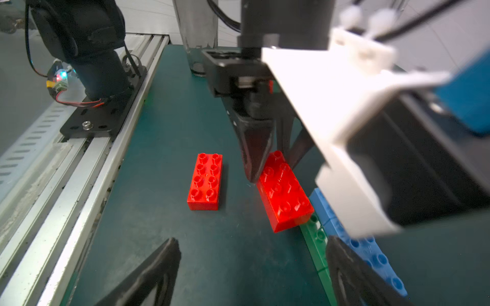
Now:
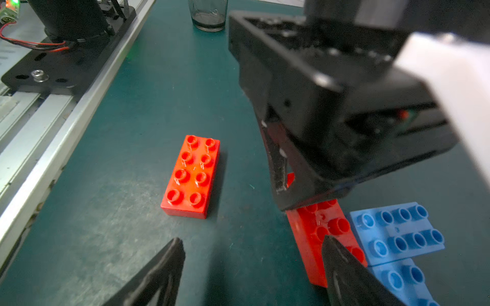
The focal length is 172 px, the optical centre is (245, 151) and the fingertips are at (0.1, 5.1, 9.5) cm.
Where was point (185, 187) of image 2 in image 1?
[202, 187]
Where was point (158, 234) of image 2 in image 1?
[186, 223]
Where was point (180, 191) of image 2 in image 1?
[199, 189]
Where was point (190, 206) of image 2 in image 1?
[207, 199]
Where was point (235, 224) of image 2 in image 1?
[239, 211]
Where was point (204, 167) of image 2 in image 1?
[213, 173]
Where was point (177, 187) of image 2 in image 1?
[196, 187]
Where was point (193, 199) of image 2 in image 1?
[208, 194]
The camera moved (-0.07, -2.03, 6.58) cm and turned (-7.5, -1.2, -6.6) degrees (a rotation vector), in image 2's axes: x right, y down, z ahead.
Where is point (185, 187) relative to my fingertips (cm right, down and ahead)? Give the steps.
Same point in image 1: (202, 187)
Lens distortion: small, but non-square pixels can throw off triangulation
Estimated depth ≈ 13.9 cm
Right of the camera ≈ -4.9 cm
Down from the camera ≈ 2.7 cm
From the fingertips = (right, down, depth) - fingertips = (-4.9, 2.7, 13.9) - (0.1, 5.1, 9.5) = (-5.0, -2.4, 4.4) cm
Would the fingertips close on that exact spot? no
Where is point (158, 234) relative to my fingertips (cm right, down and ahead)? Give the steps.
Same point in image 1: (186, 223)
Lens distortion: small
Corrected for the turn = (186, 223) rotated by (7.5, 1.2, 6.6) degrees = (186, 191)
Shift in y = 191 - 234 = -43 px
Pixels from centre = 191 - 151 = 40 px
Depth = (focal length * move down - pixels from centre * move ahead) / shift = (172 * (-2.03) - 40 * 6.58) / (-43) = (-349.16 - 263.2) / (-43) = -612.36 / (-43) = 14.2 cm
Right of the camera ≈ -7.3 cm
Down from the camera ≈ 6.4 cm
From the fingertips = (right, down, depth) - fingertips = (-7.3, 6.4, 14.2) - (0.1, 5.1, 9.5) = (-7.4, 1.3, 4.7) cm
Would the fingertips close on that exact spot? no
